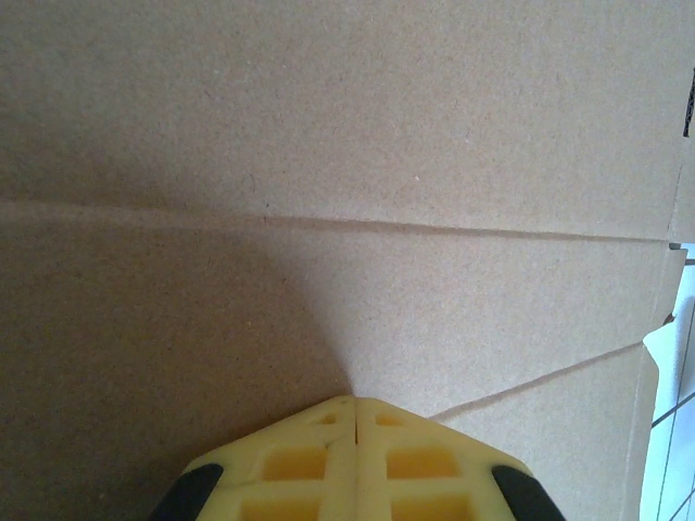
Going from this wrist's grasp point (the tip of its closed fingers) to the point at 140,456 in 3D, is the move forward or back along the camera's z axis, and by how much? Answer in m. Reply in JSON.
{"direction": "back", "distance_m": 0.023}

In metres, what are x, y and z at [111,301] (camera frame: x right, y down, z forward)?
(-0.035, 0.006, 0.064)

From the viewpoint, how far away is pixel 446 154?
4.15 inches

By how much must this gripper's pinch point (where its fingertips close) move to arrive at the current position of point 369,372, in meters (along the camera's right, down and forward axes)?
(0.004, -0.009, 0.006)

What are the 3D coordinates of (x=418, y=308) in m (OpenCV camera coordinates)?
(0.018, 0.011, 0.107)

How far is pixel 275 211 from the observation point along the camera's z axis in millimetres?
79

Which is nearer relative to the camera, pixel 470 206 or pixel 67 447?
pixel 67 447

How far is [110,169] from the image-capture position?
0.202 ft

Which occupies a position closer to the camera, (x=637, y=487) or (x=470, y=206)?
(x=470, y=206)

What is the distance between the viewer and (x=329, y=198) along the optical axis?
8.6cm

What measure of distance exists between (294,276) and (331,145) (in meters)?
0.03

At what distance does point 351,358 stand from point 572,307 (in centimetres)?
10.7

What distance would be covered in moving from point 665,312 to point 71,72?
280 mm

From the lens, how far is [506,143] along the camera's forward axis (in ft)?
0.40

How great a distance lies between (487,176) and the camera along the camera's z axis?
117 mm

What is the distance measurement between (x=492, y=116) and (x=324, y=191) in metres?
0.06

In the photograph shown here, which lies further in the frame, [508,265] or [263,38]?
[508,265]

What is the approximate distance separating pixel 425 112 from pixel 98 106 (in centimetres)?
6.7

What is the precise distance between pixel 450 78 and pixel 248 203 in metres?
0.06

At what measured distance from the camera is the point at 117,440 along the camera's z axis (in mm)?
68

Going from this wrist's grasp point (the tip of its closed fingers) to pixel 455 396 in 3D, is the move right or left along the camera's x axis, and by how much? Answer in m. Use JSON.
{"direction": "right", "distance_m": 0.030}

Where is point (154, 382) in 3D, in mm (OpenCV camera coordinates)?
(-31, 20, 70)

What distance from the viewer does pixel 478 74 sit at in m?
0.11

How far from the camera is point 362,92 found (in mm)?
87

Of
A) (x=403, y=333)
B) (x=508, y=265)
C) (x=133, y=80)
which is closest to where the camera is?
(x=133, y=80)

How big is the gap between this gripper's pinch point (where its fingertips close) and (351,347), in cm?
1.5

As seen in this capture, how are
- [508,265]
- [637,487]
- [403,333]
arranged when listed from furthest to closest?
[637,487] > [508,265] > [403,333]
